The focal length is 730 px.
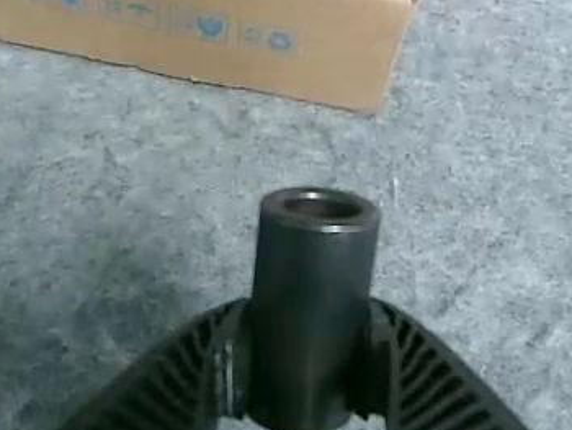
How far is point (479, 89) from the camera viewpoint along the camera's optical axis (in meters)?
0.27

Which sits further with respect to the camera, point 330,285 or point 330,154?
point 330,154

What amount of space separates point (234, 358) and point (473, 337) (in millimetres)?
111

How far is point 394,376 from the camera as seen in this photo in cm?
10.8

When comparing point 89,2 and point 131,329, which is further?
point 89,2

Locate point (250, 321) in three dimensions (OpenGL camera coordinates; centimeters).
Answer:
(-0.6, -1.8, -12.7)

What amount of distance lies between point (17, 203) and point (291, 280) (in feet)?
0.42

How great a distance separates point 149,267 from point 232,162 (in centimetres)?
4.5

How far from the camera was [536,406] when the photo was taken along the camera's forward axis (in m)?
0.20

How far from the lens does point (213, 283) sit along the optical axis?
21.1cm

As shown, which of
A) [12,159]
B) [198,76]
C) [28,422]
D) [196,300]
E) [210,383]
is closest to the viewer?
[210,383]

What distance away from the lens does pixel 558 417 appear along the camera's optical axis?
0.650 ft

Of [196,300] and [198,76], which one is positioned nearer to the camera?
[196,300]

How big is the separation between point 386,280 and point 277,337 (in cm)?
9.9

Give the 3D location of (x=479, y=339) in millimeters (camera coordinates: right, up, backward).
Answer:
(55, -36, -209)

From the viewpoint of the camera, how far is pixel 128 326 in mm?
201

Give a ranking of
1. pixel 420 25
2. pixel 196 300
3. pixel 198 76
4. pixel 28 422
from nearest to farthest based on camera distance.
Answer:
pixel 28 422, pixel 196 300, pixel 198 76, pixel 420 25

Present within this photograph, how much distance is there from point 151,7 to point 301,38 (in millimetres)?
47

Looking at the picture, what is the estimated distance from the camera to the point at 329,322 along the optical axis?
0.397ft

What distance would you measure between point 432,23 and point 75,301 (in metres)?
0.17

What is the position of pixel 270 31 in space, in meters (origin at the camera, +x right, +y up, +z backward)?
(-0.005, 0.058, -0.230)

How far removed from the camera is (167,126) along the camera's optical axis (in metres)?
0.24

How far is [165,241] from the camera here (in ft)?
0.71
